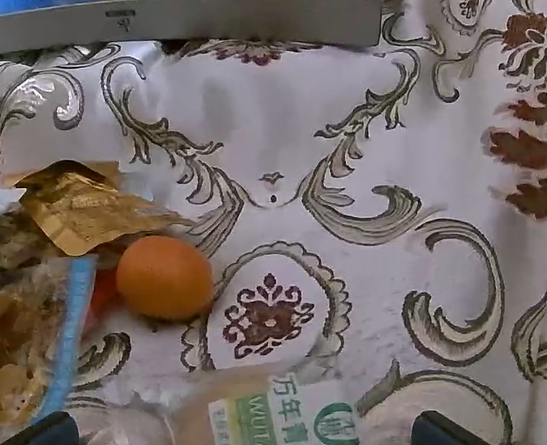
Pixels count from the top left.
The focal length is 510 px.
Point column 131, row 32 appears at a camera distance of 0.349 meters.
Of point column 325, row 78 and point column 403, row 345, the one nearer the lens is point column 403, row 345.
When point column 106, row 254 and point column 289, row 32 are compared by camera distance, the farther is point column 289, row 32.
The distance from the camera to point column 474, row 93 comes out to 0.292 meters.
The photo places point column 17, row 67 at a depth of 0.290 meters.
